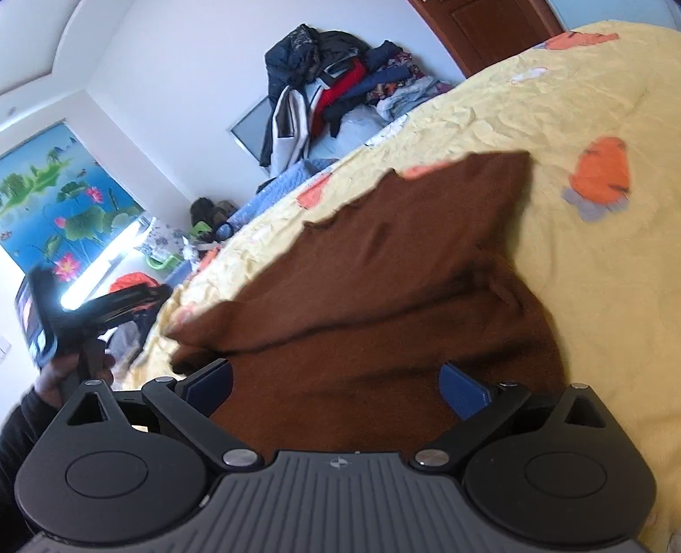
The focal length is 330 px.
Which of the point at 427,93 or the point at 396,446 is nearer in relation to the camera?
the point at 396,446

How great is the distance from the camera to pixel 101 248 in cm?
207.3

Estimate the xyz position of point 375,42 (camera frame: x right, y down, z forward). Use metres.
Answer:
(0.247, -1.630, 1.839)

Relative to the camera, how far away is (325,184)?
599 mm

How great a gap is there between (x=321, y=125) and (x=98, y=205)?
6.418ft

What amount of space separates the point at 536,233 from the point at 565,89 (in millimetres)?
240

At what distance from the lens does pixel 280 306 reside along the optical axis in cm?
32.8

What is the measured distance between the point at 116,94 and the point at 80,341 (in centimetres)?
331.7

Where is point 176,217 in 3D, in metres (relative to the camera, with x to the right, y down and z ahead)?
(-1.548, -0.565, 2.784)

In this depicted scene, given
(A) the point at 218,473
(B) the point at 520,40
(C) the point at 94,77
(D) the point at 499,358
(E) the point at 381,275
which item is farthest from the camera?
(C) the point at 94,77

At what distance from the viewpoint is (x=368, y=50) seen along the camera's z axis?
1.733 metres

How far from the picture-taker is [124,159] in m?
2.476

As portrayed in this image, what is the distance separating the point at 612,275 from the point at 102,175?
3.216 meters

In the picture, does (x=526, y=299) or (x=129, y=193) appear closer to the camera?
(x=526, y=299)

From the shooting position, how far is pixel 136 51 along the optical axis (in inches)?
76.86

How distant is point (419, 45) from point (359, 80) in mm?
614

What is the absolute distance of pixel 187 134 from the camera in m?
2.524

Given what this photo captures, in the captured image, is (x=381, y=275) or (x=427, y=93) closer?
(x=381, y=275)

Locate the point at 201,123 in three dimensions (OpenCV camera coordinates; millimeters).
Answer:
(-1202, -1342, 2435)

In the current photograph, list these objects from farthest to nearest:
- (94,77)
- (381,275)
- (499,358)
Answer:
(94,77) → (381,275) → (499,358)

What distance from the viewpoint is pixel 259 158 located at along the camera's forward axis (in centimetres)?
256.6

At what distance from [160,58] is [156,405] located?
10.236 feet

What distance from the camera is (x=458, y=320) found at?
0.169 metres
